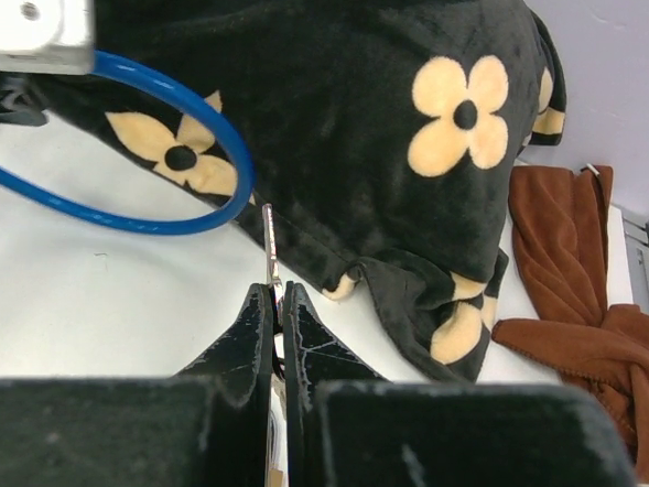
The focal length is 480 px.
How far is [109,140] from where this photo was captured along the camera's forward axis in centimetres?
42.9

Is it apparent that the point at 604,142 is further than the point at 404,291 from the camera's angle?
Yes

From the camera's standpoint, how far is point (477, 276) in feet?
1.388

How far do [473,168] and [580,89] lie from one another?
1.009 ft

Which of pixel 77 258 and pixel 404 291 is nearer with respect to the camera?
pixel 77 258

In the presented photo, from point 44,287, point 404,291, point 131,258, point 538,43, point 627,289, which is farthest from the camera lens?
point 627,289

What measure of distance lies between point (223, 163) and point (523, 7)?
317mm

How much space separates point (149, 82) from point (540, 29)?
1.584 ft

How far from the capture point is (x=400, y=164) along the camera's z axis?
38.6 centimetres

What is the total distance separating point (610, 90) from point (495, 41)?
0.890 feet

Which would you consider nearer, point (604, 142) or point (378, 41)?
point (378, 41)

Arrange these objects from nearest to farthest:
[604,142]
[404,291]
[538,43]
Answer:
[404,291] → [538,43] → [604,142]

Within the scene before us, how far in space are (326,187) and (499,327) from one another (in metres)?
0.205

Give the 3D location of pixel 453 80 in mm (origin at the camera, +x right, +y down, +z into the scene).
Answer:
(99, -126, 377)

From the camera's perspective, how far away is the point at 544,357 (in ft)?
1.423

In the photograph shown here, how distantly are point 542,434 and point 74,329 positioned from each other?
0.359 m

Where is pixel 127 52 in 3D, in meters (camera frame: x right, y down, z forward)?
(-0.164, -0.159, 0.380)

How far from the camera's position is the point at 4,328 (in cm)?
31.4

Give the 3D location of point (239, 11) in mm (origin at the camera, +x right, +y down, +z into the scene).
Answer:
(-65, -177, 355)

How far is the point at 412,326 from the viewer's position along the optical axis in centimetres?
41.5

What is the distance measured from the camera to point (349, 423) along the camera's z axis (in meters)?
0.033

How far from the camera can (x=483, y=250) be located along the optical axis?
41.6 cm

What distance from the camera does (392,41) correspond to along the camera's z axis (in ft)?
1.199
